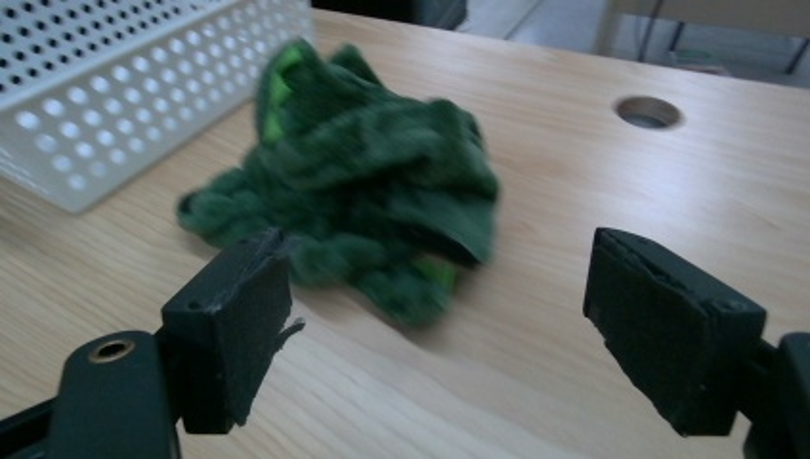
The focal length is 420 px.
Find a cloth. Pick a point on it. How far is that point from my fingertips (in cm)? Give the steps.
Where the fingertips would meet: pixel (437, 253), depth ≈ 11.2 cm
Cloth: pixel (365, 192), depth ≈ 22.3 cm
Forward = object depth - fingertip depth = 22.3 - 11.2 = 11.1 cm
Right of the fingertips ≈ -2.9 cm
Down from the fingertips ≈ -2.6 cm
Total distance = √(forward² + right² + down²) = √(11.1² + (-2.9)² + (-2.6)²) = 11.8 cm
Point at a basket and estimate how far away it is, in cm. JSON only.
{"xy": [117, 125], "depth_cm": 27.5}
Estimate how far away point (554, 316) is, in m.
0.21
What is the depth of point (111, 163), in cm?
28.0
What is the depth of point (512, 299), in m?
0.22
